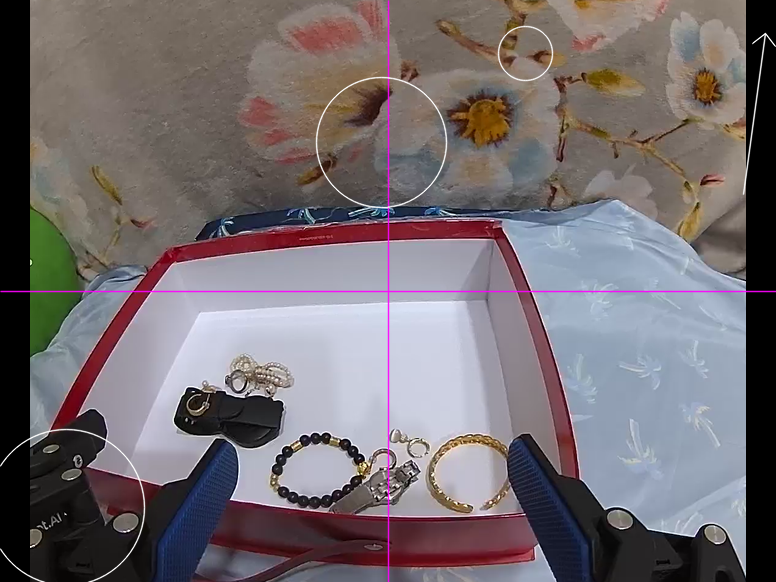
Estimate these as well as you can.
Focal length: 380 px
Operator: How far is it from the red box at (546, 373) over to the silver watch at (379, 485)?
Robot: 12.9 centimeters
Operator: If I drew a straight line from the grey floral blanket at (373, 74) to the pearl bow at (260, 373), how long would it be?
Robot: 30.9 centimeters
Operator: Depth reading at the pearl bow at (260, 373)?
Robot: 30.4 centimeters
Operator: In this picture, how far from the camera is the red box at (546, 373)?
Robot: 19.9 centimeters
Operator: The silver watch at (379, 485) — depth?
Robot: 22.5 centimeters
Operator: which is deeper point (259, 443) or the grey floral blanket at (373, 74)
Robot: the grey floral blanket at (373, 74)
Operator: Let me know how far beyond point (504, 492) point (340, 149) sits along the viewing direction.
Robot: 19.1 centimeters
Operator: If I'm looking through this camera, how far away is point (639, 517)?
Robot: 18.9 centimeters
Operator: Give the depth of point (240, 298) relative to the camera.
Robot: 38.1 centimeters
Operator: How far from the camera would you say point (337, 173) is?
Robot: 43.3 centimeters
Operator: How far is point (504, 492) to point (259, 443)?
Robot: 18.3 centimeters
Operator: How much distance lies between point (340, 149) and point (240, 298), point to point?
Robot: 19.9 centimeters
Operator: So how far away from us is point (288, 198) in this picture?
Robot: 45.3 centimeters
